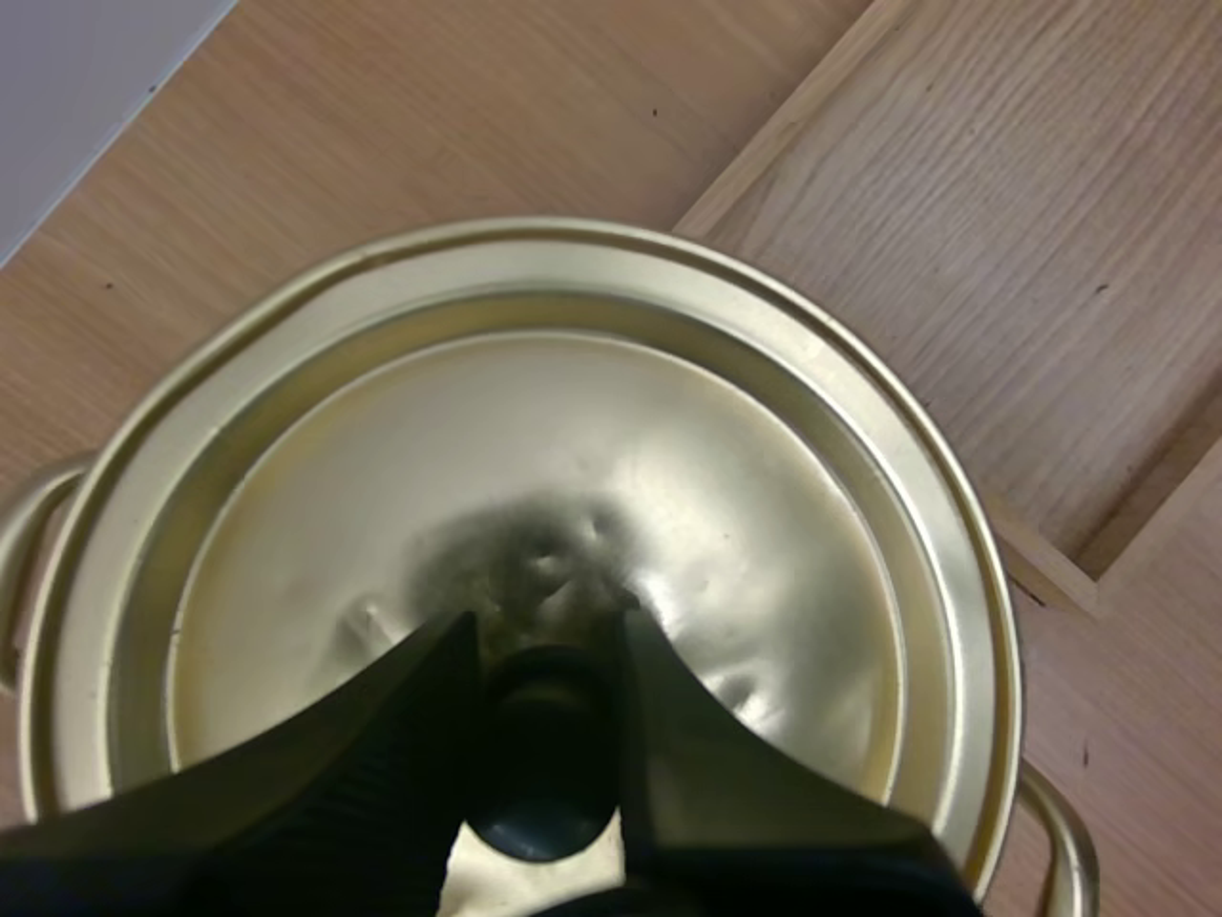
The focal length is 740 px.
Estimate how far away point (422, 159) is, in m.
0.224
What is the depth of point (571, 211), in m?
0.225
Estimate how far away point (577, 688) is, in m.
0.124
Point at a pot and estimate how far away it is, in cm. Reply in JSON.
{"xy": [520, 421], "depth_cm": 14.4}
